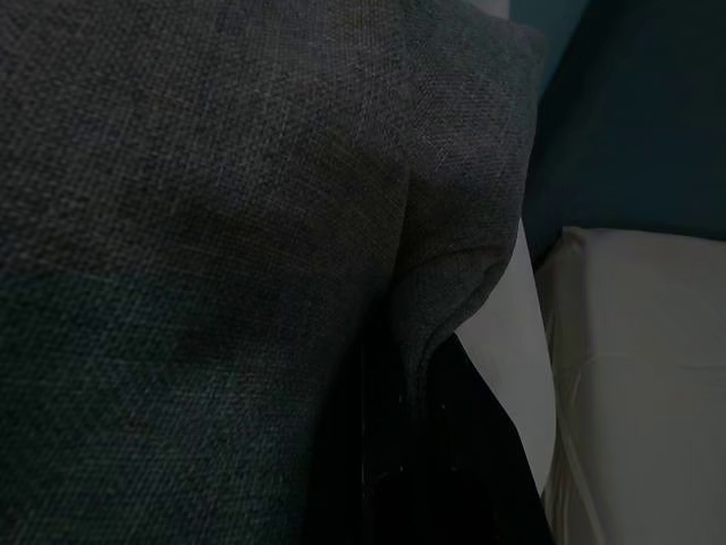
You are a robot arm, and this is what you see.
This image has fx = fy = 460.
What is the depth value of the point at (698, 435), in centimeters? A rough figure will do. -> The z-distance from the camera to the point at (698, 435) is 42 centimeters.
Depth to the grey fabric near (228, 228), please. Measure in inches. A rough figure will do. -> Measured from the camera, the grey fabric near (228, 228) is 2 inches away.
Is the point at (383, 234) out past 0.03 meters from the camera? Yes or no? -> Yes.
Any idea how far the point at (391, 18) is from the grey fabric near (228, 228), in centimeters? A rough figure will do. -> The actual distance between the point at (391, 18) and the grey fabric near (228, 228) is close to 4 centimeters.
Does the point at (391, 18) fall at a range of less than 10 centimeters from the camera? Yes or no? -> Yes.
